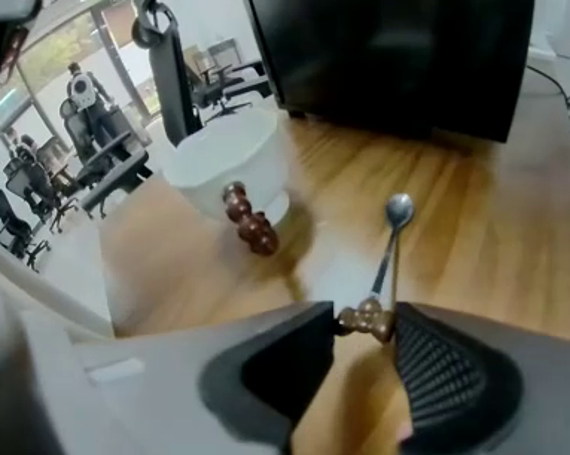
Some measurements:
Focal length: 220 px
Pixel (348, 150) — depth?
Depth: 10.1 in.
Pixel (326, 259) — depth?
Depth: 7.1 in.
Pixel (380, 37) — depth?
Depth: 6.3 in.
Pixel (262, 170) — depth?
Depth: 6.6 in.
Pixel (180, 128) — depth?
Depth: 30.5 in.
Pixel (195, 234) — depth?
Depth: 10.5 in.
